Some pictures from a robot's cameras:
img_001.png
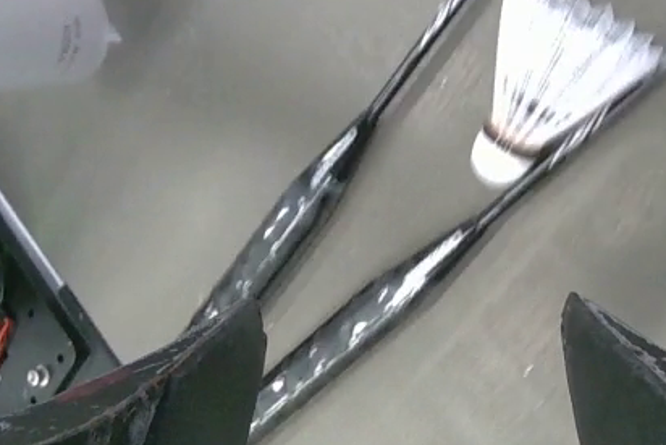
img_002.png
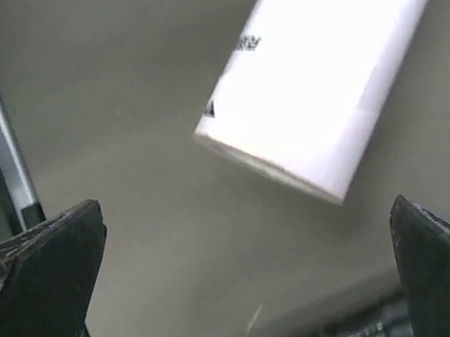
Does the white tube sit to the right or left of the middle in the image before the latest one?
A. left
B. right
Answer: A
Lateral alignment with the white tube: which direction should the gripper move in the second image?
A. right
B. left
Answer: A
